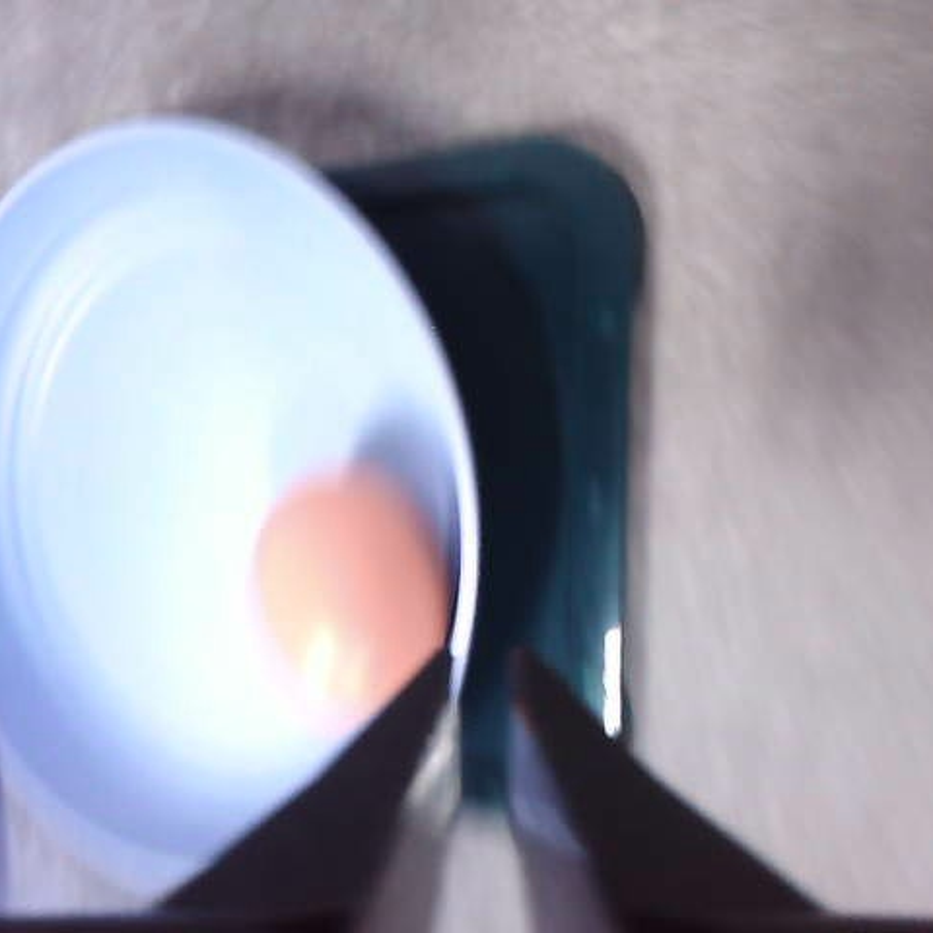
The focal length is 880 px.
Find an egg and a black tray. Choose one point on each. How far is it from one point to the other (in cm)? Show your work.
Egg: at (352, 591), depth ≈ 18.4 cm
Black tray: at (516, 238), depth ≈ 19.4 cm
Offset across the image ≈ 8.4 cm
Depth offset = 19.4 - 18.4 = 1.0 cm
Total distance = sqrt(offset across the image^2 + depth offset^2) = sqrt(8.4^2 + 1.0^2) = 8.5 cm
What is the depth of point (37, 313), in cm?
25.6
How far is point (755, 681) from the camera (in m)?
0.184
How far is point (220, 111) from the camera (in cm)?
23.3
